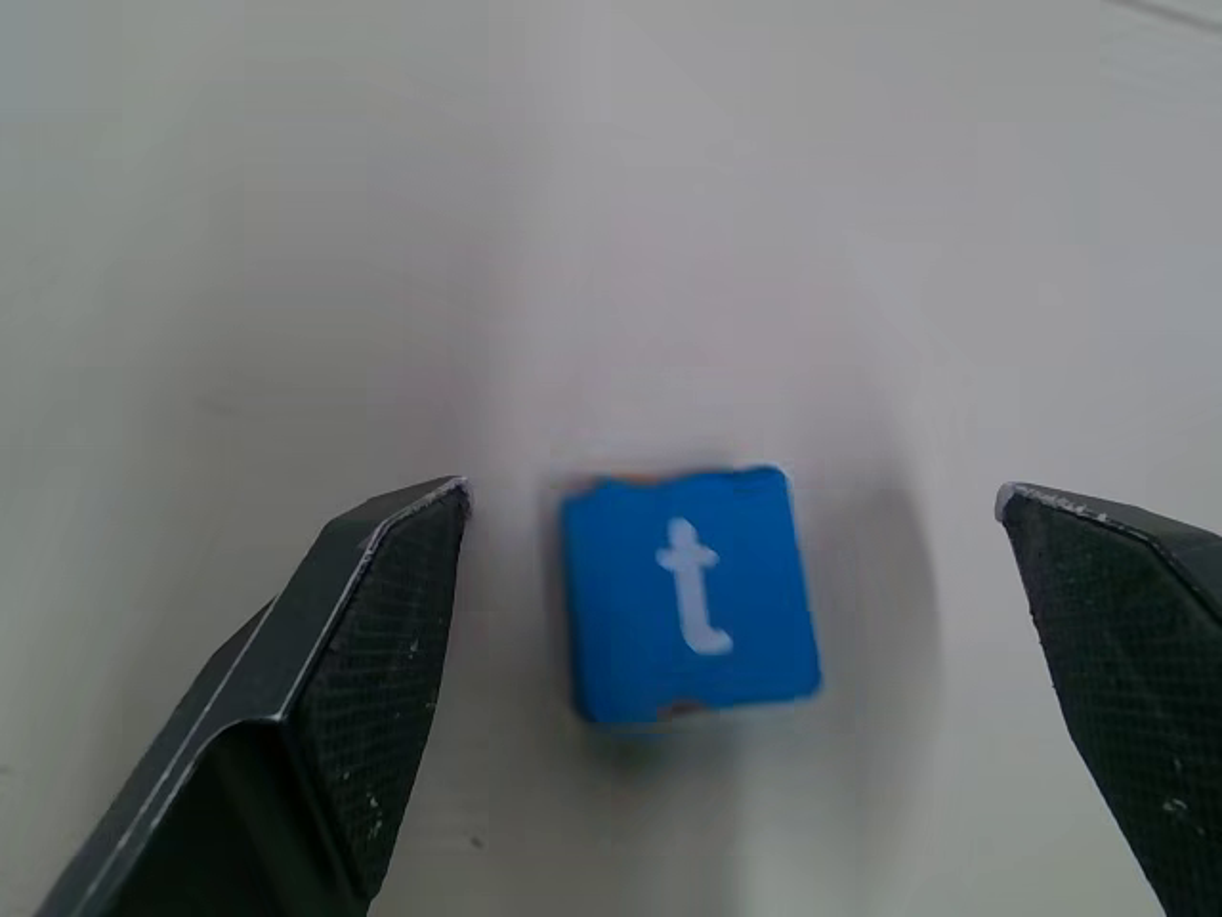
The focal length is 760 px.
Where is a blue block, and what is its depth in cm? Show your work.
Pixel: (690, 612)
Endpoints: (569, 607), (802, 584)
Span in the image = sqrt((802 - 569)^2 + (607 - 584)^2) = 234 px
Actual span: about 3.0 cm
Depth = focal length * actual span / span in the image = 760 * 3.0 / 234 = 9.7 cm
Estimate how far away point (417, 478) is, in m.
0.105
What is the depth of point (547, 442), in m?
0.110
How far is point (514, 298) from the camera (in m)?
0.116
